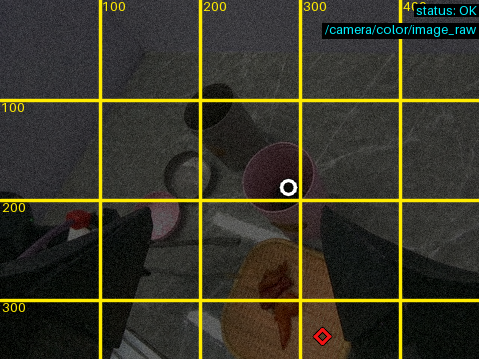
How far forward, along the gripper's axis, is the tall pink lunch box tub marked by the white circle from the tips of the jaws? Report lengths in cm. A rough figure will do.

23 cm

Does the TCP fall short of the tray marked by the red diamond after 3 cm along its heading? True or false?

False

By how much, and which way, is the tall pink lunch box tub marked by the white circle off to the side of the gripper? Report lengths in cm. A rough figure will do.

Right 8 cm

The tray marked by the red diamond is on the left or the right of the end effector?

Right

